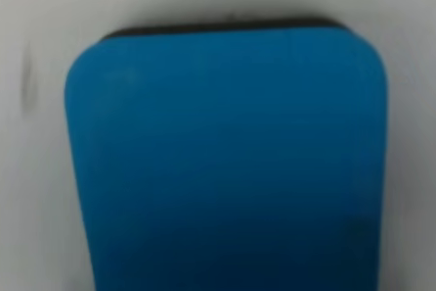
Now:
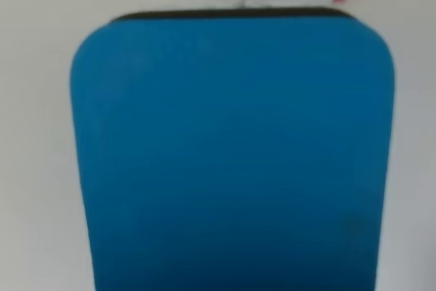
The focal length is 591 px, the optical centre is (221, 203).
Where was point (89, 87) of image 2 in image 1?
moved
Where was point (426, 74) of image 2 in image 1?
out of view
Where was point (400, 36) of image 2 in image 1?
out of view
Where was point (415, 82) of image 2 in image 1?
out of view
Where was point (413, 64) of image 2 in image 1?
out of view
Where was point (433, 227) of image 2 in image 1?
out of view
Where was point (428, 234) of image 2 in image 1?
out of view
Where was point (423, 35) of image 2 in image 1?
out of view
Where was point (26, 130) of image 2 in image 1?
out of view
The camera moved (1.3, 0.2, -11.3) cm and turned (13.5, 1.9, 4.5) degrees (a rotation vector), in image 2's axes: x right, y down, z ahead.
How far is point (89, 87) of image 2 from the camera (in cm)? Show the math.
In image 1: it moved, so can't triangulate
Depth by eye ~ 10.2 cm
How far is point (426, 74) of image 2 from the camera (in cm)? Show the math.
In image 1: out of view, so can't triangulate
Depth by eye ~ 22.6 cm
